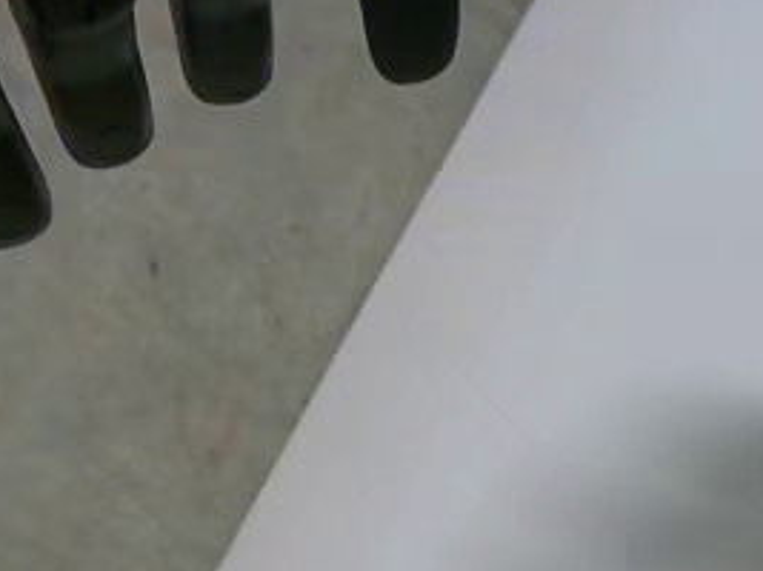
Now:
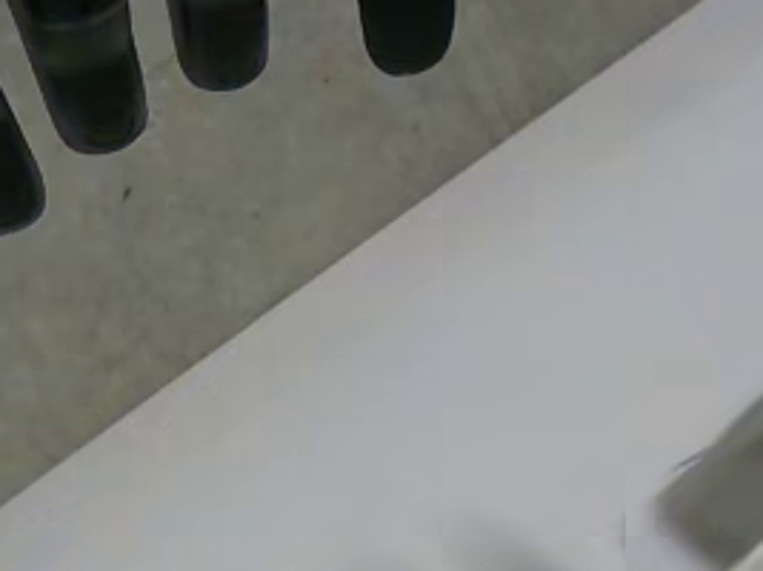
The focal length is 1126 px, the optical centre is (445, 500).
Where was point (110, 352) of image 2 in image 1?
[210, 443]
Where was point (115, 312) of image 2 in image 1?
[198, 399]
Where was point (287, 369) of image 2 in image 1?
[418, 377]
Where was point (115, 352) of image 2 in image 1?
[216, 441]
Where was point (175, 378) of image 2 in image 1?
[289, 439]
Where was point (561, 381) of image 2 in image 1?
out of view
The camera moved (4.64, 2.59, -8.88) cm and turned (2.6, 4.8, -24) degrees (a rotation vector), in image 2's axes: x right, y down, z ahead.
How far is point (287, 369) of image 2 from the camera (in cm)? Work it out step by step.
In image 1: (418, 377)
Lens distortion: small
Corrected for the turn = (418, 377) rotated by (-2.6, -4.8, 24) degrees = (368, 407)
Parallax in x = 368 - 287 = 81 px
Pixels from centre = 368 - 445 = -77 px
Depth = (focal length · move right - pixels from centre · move ahead) / parallax = (1126 · 4.64 - (-77) · (-8.88)) / 81 = (5224.64 - 683.76) / 81 = 4540.88 / 81 = 56.1 cm
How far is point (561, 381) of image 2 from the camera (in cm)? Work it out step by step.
In image 1: out of view, so can't triangulate
Depth ≈ 38.2 cm
